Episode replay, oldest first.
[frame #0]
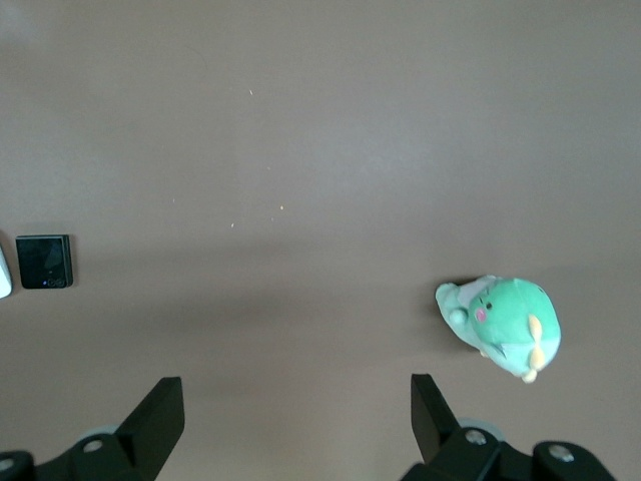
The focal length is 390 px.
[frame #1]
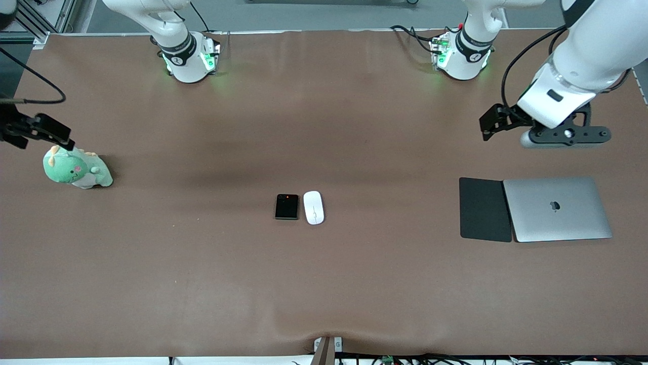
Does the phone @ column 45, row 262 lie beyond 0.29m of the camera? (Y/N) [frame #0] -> Y
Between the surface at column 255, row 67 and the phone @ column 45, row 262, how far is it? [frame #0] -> Roughly 0.439m
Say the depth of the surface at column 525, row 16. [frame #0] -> Roughly 0.576m
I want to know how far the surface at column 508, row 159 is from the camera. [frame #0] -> Roughly 0.603m
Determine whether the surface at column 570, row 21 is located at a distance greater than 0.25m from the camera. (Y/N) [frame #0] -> Y
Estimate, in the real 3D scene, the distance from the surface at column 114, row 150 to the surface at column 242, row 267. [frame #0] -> Roughly 0.263m
